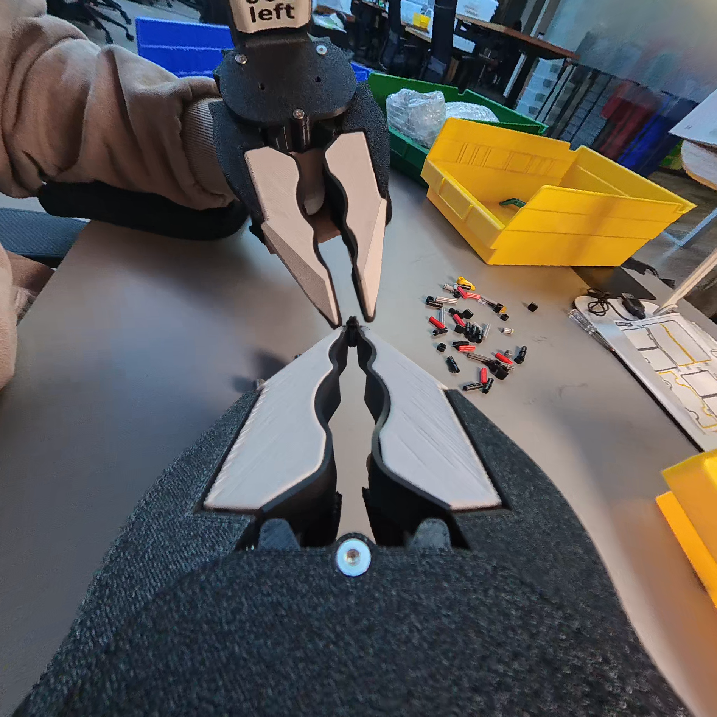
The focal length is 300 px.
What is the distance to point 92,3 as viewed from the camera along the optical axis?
3.286 meters

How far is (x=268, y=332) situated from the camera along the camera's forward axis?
0.785 ft

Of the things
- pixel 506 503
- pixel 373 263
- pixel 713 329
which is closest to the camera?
pixel 506 503

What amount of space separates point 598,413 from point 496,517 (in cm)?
26.8

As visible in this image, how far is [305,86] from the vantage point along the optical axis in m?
0.163

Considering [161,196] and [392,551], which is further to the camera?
[161,196]

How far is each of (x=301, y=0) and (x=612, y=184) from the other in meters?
0.556

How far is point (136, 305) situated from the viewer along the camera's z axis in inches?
8.94

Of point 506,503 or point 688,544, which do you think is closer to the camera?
point 506,503

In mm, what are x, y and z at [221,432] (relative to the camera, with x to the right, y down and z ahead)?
(-36, 20, 80)

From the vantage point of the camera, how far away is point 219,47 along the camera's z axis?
1.571 ft

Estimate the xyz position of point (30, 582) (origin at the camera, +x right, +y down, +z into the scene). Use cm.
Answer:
(-13.5, 9.2, 12.4)

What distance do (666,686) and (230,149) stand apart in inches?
8.66

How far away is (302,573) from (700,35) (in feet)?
17.636

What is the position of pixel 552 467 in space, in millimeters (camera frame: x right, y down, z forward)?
(138, 78, 218)

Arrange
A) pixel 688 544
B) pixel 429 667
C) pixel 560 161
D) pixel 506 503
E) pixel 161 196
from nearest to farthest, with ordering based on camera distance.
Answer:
1. pixel 429 667
2. pixel 506 503
3. pixel 688 544
4. pixel 161 196
5. pixel 560 161

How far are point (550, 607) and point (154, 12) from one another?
6.450m

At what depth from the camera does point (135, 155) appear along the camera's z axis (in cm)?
24.8

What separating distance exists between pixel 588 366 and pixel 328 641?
13.75 inches

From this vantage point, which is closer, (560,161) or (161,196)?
(161,196)

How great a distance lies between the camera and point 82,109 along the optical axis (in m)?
0.234

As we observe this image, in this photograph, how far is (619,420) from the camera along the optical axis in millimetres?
264

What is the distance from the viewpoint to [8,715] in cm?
10.3
